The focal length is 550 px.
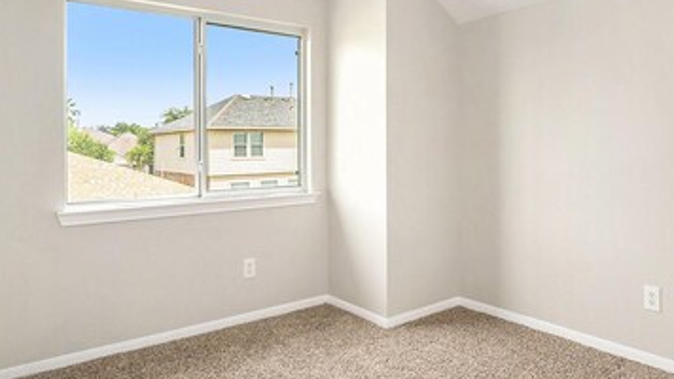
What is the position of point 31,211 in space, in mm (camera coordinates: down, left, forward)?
(101, 1512, 2887)

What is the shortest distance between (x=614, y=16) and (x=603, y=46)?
0.17 meters

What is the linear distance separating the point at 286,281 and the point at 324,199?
61cm

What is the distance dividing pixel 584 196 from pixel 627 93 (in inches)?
24.3

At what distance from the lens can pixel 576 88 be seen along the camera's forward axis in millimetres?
2987

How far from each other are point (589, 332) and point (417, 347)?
98 centimetres

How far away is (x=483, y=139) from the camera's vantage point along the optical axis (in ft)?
11.7

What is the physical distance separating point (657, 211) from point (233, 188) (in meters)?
2.50

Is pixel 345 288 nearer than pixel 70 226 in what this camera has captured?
No

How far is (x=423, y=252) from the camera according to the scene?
360cm

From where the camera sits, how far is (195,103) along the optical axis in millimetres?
3456

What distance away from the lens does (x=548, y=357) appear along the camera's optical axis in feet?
9.40

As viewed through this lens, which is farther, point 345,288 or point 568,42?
point 345,288

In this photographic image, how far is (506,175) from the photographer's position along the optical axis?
11.3ft

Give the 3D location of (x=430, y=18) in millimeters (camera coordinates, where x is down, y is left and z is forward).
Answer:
(-1137, -629, 3522)

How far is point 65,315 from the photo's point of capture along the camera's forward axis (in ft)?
9.87

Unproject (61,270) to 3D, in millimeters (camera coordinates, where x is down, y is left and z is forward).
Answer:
(407, 1404, 2982)

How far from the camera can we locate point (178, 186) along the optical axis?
344 centimetres

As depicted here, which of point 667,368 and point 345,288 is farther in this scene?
point 345,288

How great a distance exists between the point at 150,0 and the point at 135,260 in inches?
57.6

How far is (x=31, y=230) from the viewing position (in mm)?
2894
